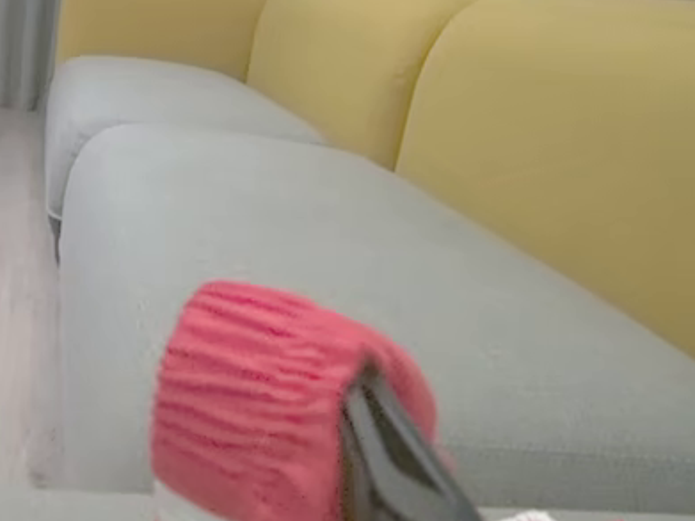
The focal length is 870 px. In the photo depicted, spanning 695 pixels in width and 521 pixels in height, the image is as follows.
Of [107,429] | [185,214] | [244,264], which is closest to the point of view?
[107,429]

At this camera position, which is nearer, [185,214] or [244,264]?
[244,264]

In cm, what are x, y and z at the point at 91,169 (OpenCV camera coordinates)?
(-38.8, -14.1, 129.7)

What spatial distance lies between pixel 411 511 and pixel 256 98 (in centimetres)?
218.0

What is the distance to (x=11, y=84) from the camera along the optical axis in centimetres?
334.4

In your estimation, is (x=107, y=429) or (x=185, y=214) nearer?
(x=107, y=429)

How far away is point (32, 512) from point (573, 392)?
46.7cm

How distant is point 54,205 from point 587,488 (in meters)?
1.387

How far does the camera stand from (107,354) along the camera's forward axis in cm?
72.3

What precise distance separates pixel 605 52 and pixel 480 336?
0.605m

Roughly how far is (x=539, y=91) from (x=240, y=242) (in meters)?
0.616

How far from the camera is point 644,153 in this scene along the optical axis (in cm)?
110.0

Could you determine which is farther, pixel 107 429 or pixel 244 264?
pixel 244 264

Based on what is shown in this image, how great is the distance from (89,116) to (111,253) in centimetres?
83.1

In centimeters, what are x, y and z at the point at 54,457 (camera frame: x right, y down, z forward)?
(-36.8, 25.2, 104.9)

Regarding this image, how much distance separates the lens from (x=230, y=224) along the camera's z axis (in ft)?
3.076

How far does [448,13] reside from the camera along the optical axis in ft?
5.631

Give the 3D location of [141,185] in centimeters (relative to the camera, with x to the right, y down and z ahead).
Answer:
(-25.9, -9.6, 108.7)

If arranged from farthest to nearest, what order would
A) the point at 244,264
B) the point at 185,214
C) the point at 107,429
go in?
1. the point at 185,214
2. the point at 244,264
3. the point at 107,429

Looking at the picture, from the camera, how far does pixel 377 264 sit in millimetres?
881

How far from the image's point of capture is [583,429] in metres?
0.688

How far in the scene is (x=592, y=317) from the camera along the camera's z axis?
3.034ft

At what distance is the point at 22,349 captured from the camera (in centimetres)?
133.2
